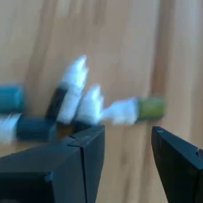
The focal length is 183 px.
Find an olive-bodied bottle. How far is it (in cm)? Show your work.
Location: (141, 107)
Edge pixels: (133, 97), (133, 124)
Apparent span = 124 - 97 = 27 px
Real span: about 2.1 cm
Distance from the camera = focal length * real span / apparent span = 183 * 2.1 / 27 = 14.2 cm
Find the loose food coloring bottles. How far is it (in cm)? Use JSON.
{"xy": [65, 107], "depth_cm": 12.2}
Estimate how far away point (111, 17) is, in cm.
15.7
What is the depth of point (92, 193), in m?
0.073
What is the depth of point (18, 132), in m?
0.111
